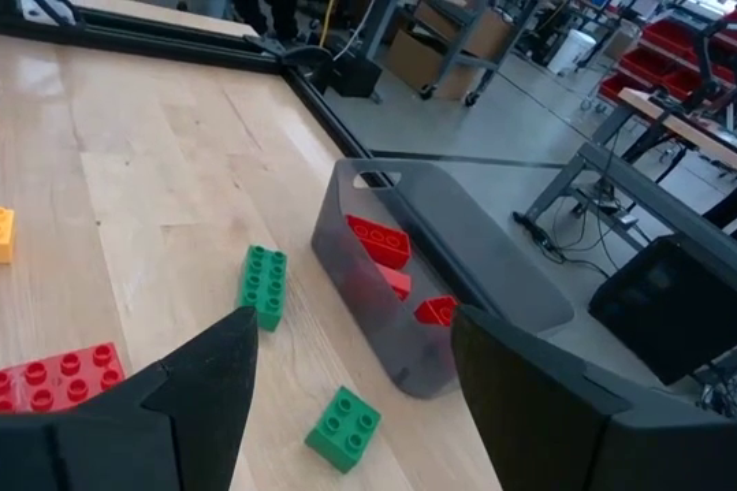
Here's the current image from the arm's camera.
Looking through the wrist camera, on which side of the gripper would you not find the red block located at (44, 386): left or right?
Answer: right
Suppose the red block located at (44, 386) is to be moved into the green block located at (339, 436)'s column of the photo. Is the needed shift toward the left?
Answer: no
